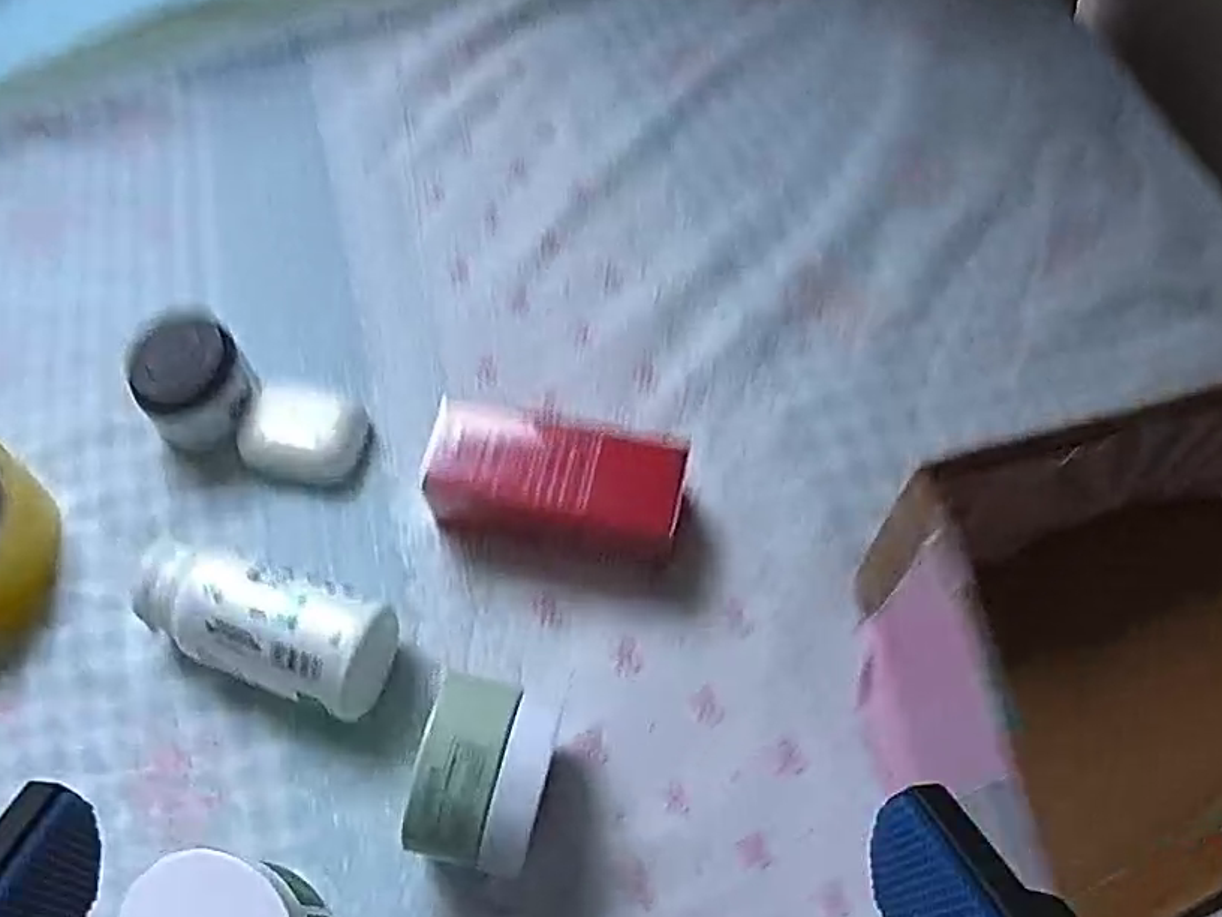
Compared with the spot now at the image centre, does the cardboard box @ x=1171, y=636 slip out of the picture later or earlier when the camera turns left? Earlier.
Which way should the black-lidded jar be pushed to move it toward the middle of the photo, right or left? Right.
